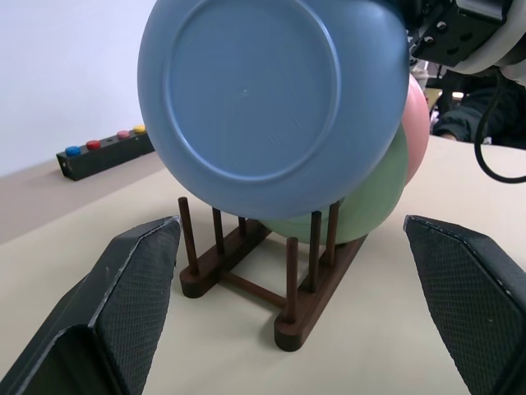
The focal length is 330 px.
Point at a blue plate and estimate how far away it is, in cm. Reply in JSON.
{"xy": [273, 99], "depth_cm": 18.6}
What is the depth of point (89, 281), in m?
0.064
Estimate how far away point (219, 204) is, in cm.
24.1
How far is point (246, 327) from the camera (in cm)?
25.9
